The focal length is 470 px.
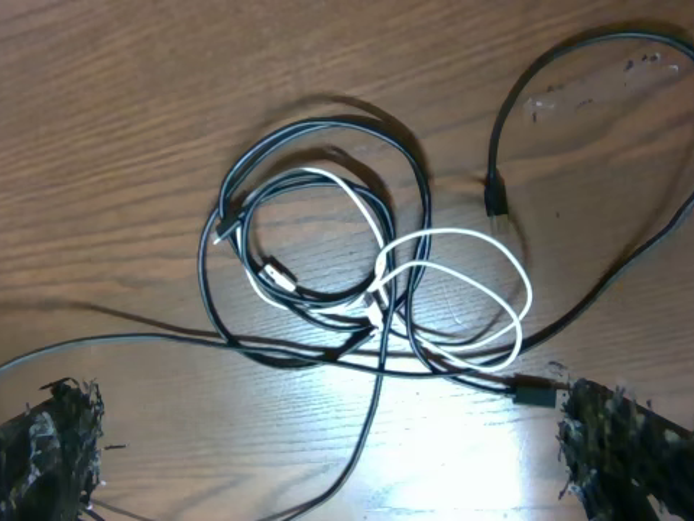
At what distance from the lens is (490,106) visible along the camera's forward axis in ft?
0.94

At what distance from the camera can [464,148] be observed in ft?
0.97

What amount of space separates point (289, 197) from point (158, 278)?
122 mm

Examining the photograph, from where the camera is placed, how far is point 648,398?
1.086ft

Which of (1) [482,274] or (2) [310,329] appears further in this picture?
(2) [310,329]

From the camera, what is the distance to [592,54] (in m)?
0.27

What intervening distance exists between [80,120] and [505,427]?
377 millimetres

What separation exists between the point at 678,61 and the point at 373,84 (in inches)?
6.66

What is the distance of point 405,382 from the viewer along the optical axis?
34.9 centimetres

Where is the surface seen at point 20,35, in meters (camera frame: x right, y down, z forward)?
(-0.224, -0.155, 0.305)

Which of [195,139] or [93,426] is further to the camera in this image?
[195,139]

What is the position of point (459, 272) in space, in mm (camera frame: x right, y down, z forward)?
(75, 8, 320)

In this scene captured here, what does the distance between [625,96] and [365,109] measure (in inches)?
5.90

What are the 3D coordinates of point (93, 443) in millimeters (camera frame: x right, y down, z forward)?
(-52, 38, 93)

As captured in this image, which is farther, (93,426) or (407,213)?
(407,213)

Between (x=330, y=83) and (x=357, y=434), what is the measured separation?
10.18 inches

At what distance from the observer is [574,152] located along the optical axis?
11.41 inches

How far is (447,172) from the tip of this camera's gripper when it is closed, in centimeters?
23.6

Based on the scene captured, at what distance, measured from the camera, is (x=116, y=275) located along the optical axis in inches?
13.83

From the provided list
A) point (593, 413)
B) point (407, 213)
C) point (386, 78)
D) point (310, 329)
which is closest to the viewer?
point (593, 413)

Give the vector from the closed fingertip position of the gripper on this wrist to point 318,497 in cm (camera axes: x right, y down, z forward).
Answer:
(-1.8, 16.3, 29.5)

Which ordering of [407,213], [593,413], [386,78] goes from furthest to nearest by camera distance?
1. [407,213]
2. [386,78]
3. [593,413]

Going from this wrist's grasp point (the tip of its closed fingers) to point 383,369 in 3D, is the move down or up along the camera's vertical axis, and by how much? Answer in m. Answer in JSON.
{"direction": "down", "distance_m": 0.046}

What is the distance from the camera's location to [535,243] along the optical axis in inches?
12.14

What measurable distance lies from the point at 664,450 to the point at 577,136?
0.25 metres

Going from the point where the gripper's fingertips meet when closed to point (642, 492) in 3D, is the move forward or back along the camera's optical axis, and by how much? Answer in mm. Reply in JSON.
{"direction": "back", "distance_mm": 18}

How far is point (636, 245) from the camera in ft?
0.99
